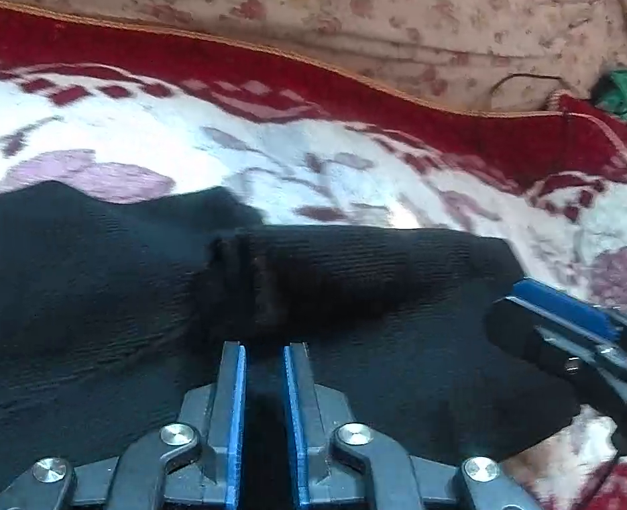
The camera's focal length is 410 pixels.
- I need to know: is the point at column 306, row 332 nearer the camera than the point at column 422, row 469 is? Write 1 for yes and 0 for no.
- 0
- Estimate how far from the lens the point at column 492, row 365 is. Report lengths in cm.
- 17.9 centimetres.
- Compare the depth of the point at column 267, row 174 and the point at column 454, row 83. Which is farther?
- The point at column 454, row 83.
- Say whether the point at column 550, row 339 is located less than 7.6 centimetres from the camera that shot this. Write 1 for yes and 0 for no.
- 0
- Checking: how far is the point at column 450, row 344 from my camera right now? Report lengths in cm.
- 17.6 centimetres.
